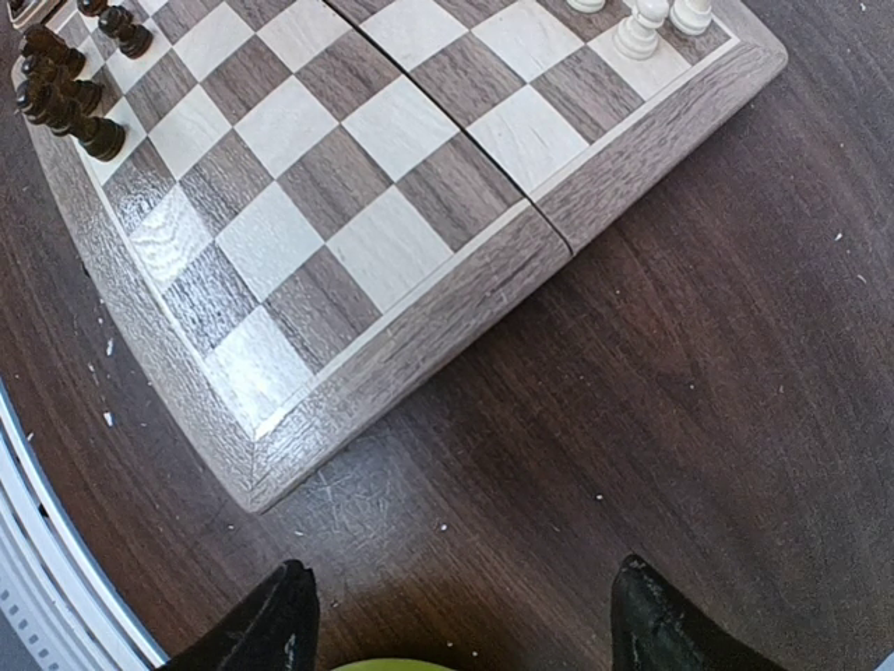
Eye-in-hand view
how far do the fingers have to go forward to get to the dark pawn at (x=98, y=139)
9.7 centimetres

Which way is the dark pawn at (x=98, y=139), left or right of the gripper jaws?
left

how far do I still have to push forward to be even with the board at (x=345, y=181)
9.3 centimetres

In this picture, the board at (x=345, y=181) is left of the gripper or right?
left

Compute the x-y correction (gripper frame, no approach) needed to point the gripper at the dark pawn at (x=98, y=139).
left 14.3 centimetres, up 10.1 centimetres

